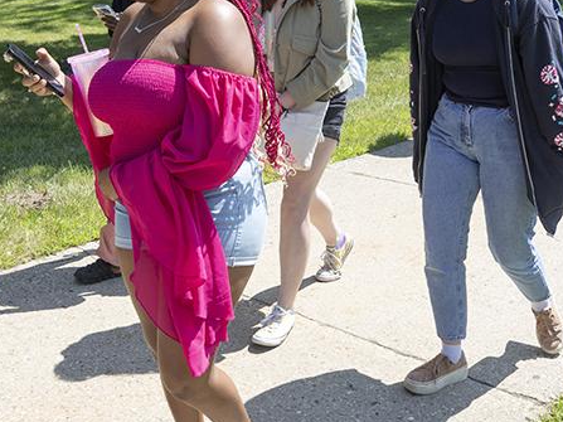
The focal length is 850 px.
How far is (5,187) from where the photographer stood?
20.7ft

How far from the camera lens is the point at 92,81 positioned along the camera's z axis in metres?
2.48

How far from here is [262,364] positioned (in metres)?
3.81

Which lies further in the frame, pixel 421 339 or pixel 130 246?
pixel 421 339

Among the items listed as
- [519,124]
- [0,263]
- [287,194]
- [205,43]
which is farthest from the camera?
[0,263]

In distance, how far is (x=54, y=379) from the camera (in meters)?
3.62

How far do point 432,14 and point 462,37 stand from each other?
192mm

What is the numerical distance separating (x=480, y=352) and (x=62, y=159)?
4391 mm

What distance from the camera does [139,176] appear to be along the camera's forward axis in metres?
2.38

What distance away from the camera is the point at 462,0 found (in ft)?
10.9

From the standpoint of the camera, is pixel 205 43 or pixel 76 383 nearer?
pixel 205 43

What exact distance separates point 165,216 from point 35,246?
2970mm

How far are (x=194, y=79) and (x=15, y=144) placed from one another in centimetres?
587

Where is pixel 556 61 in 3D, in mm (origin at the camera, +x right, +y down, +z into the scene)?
(1003, -554, 3220)

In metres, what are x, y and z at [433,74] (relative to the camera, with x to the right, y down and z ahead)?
(0.61, -0.55, 3.51)

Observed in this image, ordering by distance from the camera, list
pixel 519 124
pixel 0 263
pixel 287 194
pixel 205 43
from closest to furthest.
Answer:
pixel 205 43 < pixel 519 124 < pixel 287 194 < pixel 0 263

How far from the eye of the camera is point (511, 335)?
4.11 m

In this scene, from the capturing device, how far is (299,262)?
159 inches

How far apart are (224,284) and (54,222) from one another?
3288 mm

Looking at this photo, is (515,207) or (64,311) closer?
(515,207)

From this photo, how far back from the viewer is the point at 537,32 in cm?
317

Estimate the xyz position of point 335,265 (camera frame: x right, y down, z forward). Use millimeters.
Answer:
(293, 295, 4767)

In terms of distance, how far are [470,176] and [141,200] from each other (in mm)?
1572
